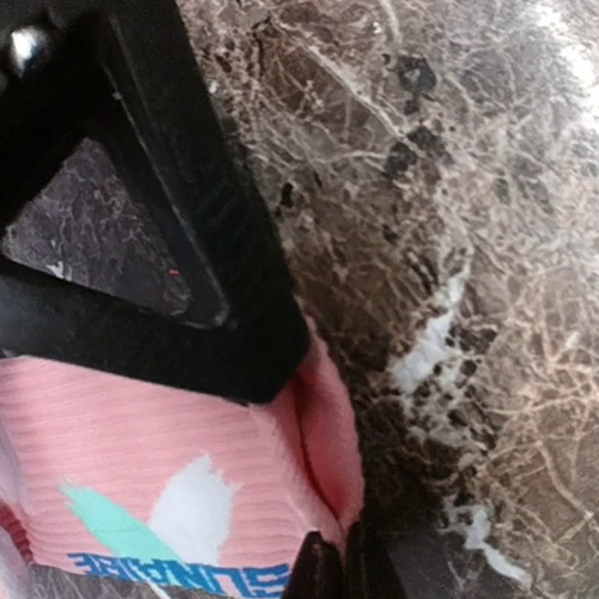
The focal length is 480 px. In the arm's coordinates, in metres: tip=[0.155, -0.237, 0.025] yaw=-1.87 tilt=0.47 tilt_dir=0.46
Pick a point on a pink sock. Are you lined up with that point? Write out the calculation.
Pink sock: at (31, 460)
Where the gripper would land: (357, 526)
Gap right in the image ≈ -0.110 m
Gap up in the image ≈ -0.003 m
Image right, in the arm's axes = (cos(yaw), sin(yaw)) = (cos(-1.87), sin(-1.87)) = (-0.295, -0.956)
Image up, in the arm's axes = (-sin(yaw), cos(yaw)) = (0.956, -0.295)
Move = gap right * image right + gap up * image up = -0.110 * (-0.295, -0.956) + (-0.003) * (0.956, -0.295) = (0.030, 0.106) m
Target = tip + move = (0.155, -0.237) + (0.030, 0.106) = (0.185, -0.131) m
Distance to move = sqrt(0.030^2 + 0.106^2) = 0.110 m
Lined up (within 0.02 m)? 0.110 >= 0.02, so no
